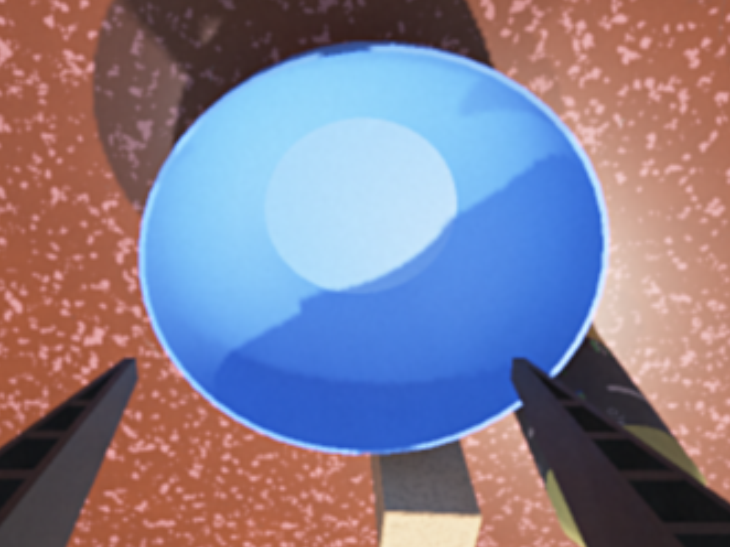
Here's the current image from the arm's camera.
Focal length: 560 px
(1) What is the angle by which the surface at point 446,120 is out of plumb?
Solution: 51°
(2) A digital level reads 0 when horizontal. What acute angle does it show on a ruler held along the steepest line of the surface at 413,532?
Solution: 0°
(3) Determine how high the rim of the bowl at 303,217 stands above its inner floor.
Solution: 6 centimeters
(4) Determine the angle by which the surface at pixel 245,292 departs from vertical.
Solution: 46°
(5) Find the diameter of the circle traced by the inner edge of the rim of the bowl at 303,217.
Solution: 15 centimeters
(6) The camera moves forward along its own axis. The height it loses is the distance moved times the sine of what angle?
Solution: 59°
